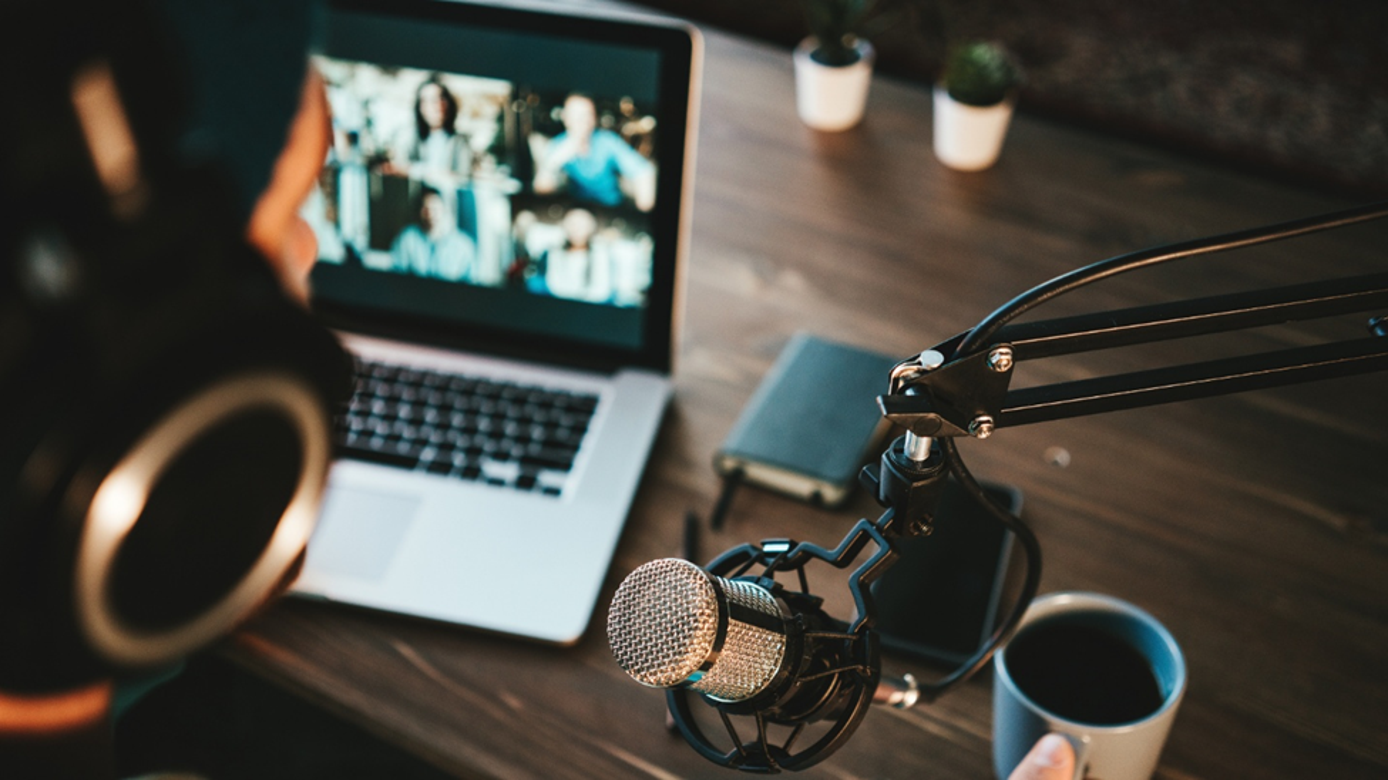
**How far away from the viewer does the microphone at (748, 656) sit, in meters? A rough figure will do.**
It's roughly 0.56 m from the lens.

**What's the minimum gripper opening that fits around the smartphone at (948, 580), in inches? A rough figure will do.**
I'd say 2 in.

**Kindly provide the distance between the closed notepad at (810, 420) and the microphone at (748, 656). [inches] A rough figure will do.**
The distance is about 13 in.

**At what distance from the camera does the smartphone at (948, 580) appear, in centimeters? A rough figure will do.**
Depth: 80 cm.

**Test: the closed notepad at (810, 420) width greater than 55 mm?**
Yes

